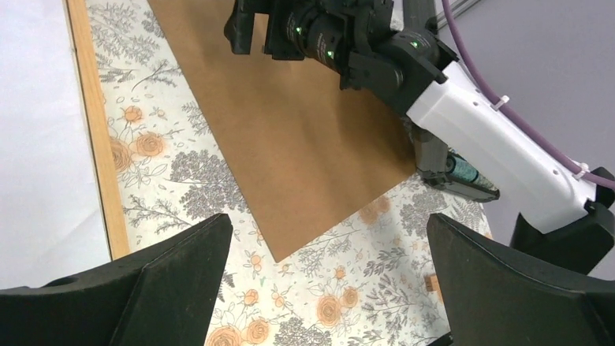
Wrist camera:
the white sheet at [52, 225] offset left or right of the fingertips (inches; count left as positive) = 10.3
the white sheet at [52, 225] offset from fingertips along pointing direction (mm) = 81
